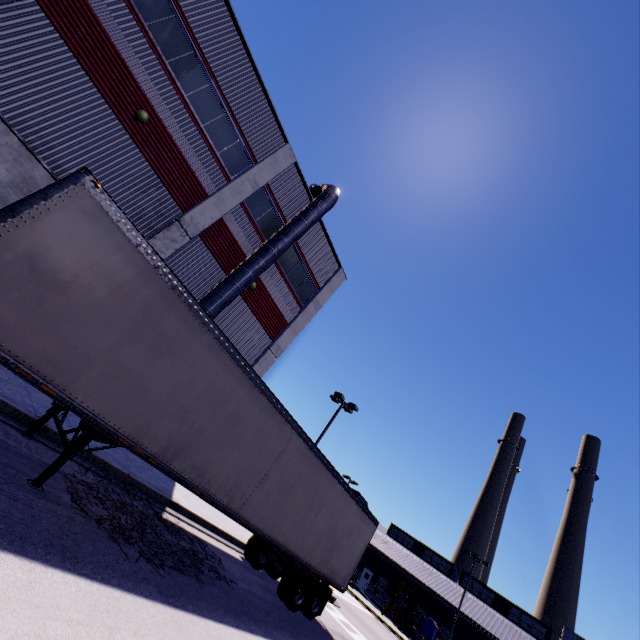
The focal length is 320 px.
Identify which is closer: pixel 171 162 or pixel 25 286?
pixel 25 286

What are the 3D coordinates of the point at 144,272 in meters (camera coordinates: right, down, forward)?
(-3.26, -0.88, 5.95)

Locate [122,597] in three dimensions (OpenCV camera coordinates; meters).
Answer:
(-2.75, 3.87, 4.46)

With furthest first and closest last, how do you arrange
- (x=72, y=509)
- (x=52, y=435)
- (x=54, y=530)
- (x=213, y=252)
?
(x=213, y=252) → (x=52, y=435) → (x=72, y=509) → (x=54, y=530)

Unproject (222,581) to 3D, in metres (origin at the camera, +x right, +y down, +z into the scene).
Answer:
(-2.43, 6.52, 7.98)

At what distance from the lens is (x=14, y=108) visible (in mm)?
9562

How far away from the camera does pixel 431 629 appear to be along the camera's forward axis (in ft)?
125

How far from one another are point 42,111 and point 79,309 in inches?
361

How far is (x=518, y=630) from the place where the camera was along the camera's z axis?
38781 mm

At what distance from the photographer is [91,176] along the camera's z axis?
5.24 metres

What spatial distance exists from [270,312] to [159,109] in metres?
10.0

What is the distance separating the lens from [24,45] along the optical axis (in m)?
9.51

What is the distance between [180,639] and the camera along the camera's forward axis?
459 cm

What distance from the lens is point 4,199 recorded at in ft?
31.8

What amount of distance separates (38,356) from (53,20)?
11.6 metres

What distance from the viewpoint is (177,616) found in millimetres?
5066

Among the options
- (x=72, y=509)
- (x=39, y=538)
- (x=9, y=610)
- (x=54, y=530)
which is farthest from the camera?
(x=72, y=509)

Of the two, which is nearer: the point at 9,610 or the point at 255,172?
the point at 9,610

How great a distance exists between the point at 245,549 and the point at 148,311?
414 inches

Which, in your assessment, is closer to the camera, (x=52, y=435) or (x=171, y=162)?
(x=52, y=435)

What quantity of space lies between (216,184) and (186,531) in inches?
525

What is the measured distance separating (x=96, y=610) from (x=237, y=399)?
4270 millimetres

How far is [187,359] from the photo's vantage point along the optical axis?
6754 millimetres
